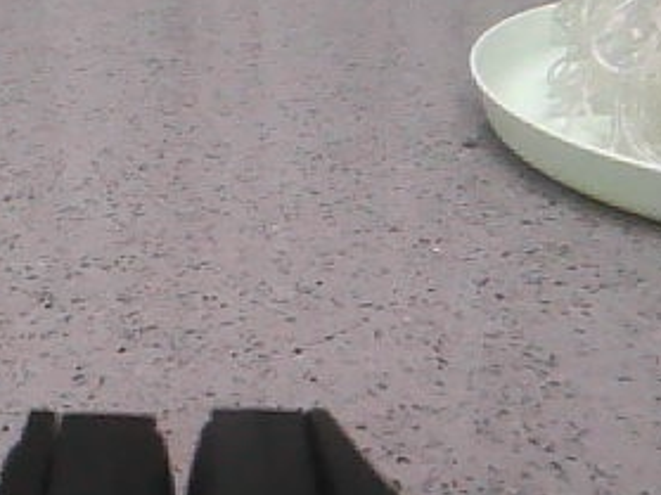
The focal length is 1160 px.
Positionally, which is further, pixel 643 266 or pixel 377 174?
pixel 377 174

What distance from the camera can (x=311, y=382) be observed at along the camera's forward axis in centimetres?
26.0

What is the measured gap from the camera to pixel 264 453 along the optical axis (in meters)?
0.108

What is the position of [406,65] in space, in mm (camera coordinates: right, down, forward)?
(29, -70, 452)

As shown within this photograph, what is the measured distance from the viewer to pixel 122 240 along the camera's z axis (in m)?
0.317

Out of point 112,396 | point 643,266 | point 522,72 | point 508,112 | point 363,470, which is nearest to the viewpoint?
point 363,470

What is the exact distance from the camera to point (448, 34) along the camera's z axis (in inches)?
19.13

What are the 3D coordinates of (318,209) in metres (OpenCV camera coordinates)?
(-0.003, -0.011, 0.337)

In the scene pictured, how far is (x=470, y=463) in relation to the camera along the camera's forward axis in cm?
23.8

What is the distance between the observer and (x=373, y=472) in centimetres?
10.2

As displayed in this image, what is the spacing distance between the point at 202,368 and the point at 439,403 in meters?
0.053

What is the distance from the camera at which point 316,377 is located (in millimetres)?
262

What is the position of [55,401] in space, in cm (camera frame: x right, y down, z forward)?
(-6.0, 3.4, 24.9)

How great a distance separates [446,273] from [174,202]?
85 mm

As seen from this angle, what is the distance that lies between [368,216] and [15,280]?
0.102m

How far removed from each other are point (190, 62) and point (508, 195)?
0.156 metres

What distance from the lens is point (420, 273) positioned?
0.306m

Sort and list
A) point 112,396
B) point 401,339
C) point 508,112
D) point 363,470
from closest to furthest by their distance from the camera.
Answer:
point 363,470 → point 112,396 → point 401,339 → point 508,112

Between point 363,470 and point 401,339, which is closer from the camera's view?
point 363,470

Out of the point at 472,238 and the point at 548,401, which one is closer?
the point at 548,401

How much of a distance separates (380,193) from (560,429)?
117 mm

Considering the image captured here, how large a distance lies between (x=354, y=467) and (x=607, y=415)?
6.43 inches

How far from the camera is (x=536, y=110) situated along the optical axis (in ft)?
1.327
